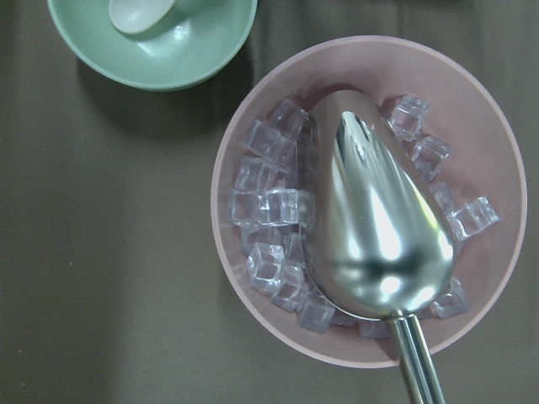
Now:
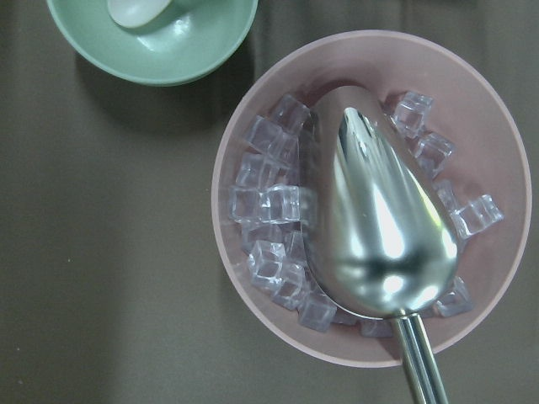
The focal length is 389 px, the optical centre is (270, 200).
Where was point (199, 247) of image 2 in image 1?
[199, 249]
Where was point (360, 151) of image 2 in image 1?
[358, 154]
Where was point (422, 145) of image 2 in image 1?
[419, 148]
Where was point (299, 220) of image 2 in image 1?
[297, 223]
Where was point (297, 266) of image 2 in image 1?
[296, 268]
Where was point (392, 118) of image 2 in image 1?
[389, 121]
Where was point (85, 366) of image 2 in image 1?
[86, 368]
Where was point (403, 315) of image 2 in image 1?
[400, 316]
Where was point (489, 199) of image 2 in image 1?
[485, 202]
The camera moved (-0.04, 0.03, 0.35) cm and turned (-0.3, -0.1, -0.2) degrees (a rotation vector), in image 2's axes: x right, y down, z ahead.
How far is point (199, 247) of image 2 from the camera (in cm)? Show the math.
Match in image 1: (199, 249)
Lens distortion: small
With the camera's turn undone = (199, 249) rotated by (0.3, 0.1, 0.2) degrees = (200, 247)
Disparity in x = 200 - 199 = 1 px, too small to triangulate
Estimated depth ~ 31.1 cm
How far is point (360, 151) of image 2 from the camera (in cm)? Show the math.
Match in image 1: (358, 154)
Lens distortion: small
With the camera's turn undone = (358, 154) rotated by (0.3, 0.1, 0.2) degrees = (359, 152)
Disparity in x = 359 - 360 = -1 px, too small to triangulate
Estimated depth ~ 24.4 cm
